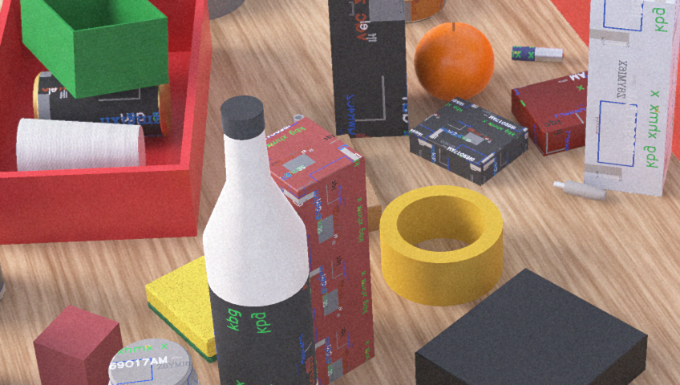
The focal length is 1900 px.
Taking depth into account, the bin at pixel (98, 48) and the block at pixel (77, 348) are 0.32 meters apart.
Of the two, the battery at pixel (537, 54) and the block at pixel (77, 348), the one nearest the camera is the block.
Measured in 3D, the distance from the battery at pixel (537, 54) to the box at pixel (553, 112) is 0.12 meters.
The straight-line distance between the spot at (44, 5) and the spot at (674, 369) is 0.66 meters.
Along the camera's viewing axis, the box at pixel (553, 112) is 1.77 meters out.
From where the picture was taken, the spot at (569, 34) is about 1.92 meters away.
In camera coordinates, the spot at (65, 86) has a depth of 1.74 meters.
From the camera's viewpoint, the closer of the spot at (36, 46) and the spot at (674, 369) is the spot at (674, 369).
